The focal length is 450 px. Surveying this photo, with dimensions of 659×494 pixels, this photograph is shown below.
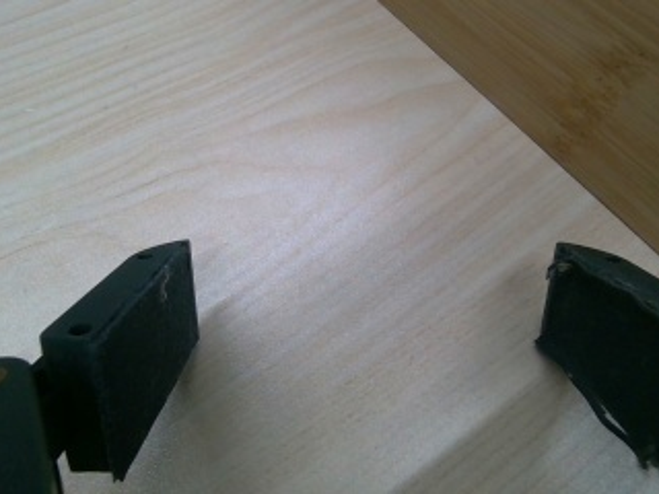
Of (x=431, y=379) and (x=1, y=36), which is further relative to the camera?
(x=1, y=36)

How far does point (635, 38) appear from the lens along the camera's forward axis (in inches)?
3.57

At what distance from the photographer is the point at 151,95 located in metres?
0.139

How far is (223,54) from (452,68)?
0.075m

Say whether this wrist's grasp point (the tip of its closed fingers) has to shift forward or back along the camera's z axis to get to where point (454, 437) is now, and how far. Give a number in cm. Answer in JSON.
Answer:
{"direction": "back", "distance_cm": 2.2}

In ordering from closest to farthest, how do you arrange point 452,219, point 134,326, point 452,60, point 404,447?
point 134,326 < point 404,447 < point 452,219 < point 452,60

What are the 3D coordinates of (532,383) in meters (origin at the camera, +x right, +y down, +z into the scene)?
(0.044, 0.030, 0.096)

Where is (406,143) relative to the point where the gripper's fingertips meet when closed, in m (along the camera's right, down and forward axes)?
(0.011, -0.037, 0.015)

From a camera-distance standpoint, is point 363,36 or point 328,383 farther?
point 363,36

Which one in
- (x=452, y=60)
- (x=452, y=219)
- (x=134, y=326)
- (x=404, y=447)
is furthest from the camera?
(x=452, y=60)

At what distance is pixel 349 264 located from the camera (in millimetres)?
111

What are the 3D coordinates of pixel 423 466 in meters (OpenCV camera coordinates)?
(0.019, 0.044, 0.089)

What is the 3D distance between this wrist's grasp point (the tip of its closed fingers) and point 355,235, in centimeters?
1.1

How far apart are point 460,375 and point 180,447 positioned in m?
0.061

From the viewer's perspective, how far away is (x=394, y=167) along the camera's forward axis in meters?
0.124

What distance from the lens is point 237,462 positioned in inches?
3.57

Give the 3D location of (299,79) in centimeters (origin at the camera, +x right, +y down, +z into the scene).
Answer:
(-0.9, -5.3, 14.1)

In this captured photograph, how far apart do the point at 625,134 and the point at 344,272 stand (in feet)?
0.239

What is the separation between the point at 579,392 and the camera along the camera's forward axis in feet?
0.313

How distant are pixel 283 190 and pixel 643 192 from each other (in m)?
0.089

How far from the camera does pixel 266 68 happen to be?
144 mm

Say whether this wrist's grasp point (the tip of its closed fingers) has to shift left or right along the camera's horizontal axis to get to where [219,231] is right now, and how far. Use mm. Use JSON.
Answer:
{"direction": "left", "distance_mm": 39}

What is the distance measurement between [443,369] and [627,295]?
0.136 ft

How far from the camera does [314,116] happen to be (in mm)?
134

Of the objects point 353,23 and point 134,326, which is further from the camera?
point 353,23

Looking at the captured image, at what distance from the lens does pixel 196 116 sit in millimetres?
134
